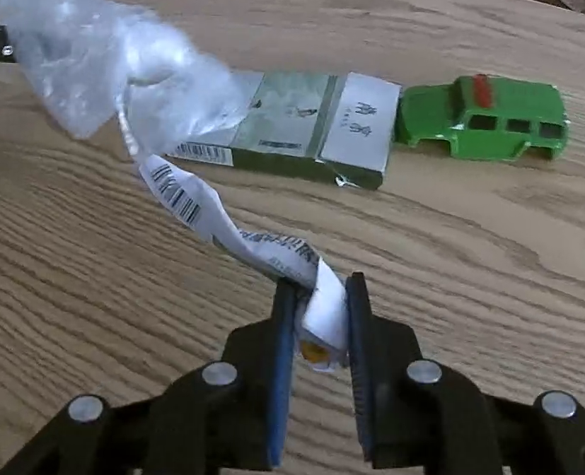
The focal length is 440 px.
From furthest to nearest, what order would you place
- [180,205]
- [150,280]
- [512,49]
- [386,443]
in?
[512,49]
[150,280]
[180,205]
[386,443]

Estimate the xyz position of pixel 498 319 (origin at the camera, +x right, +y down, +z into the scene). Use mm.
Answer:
(72, 31, 140)

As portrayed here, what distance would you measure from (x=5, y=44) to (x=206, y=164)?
0.13m

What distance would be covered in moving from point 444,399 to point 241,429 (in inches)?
1.41

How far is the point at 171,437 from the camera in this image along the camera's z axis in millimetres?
63

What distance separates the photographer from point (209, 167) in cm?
19.8

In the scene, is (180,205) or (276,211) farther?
(276,211)

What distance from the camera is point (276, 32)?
0.25 metres

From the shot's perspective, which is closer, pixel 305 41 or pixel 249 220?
pixel 249 220

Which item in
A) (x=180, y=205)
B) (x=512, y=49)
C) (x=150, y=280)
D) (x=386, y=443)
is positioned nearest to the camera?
(x=386, y=443)

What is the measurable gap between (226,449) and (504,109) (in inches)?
6.46

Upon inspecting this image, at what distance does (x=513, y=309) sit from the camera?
0.14 metres

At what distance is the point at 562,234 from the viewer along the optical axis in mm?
153

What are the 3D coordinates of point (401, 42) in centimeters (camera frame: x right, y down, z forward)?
(6.4, -11.5, 23.3)

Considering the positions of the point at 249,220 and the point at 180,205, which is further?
the point at 249,220

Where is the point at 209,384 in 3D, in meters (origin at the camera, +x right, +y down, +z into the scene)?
(-0.015, 0.027, 0.076)

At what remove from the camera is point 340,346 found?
0.335 feet

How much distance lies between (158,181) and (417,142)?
10.9cm

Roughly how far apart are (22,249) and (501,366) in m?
0.21

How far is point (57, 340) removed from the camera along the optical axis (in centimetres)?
15.8

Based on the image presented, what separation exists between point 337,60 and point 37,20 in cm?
17.0

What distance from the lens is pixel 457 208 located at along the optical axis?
0.17m

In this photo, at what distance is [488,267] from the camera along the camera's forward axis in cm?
15.2
